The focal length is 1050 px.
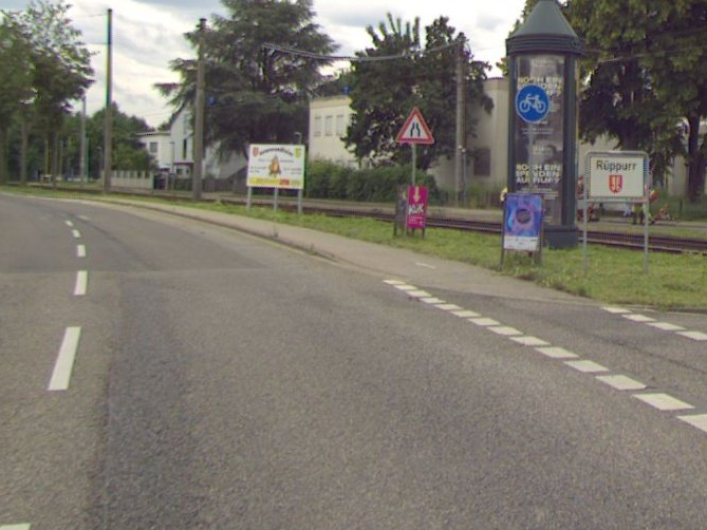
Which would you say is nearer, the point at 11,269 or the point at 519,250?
the point at 11,269

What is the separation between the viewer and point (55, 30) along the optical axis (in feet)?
269

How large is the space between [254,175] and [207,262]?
21657 millimetres

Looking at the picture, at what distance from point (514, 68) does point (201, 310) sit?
11.6 meters

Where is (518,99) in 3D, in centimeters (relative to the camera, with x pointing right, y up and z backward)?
(261, 250, -1626)

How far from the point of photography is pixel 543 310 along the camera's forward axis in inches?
456

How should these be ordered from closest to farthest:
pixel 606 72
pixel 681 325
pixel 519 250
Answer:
1. pixel 681 325
2. pixel 519 250
3. pixel 606 72

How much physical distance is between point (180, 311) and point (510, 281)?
4932 millimetres

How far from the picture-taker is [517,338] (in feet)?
31.2

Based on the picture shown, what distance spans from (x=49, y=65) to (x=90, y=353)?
68649 mm

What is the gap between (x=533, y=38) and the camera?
20.8m

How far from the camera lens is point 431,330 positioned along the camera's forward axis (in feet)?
33.0

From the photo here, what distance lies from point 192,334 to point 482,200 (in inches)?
1902

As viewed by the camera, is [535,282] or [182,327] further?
[535,282]

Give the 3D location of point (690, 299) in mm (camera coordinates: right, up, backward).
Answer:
(3955, -412, -11984)

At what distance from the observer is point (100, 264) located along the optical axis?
1765 cm

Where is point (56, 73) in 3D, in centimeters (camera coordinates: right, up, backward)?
(-1989, 1268, -7441)

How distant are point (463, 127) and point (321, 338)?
4944cm

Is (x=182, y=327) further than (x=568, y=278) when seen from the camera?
No

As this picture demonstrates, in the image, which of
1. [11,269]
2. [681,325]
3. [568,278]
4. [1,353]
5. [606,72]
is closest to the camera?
[1,353]

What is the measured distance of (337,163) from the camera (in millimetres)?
72114

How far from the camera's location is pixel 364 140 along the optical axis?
71994mm

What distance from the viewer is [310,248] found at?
65.9ft
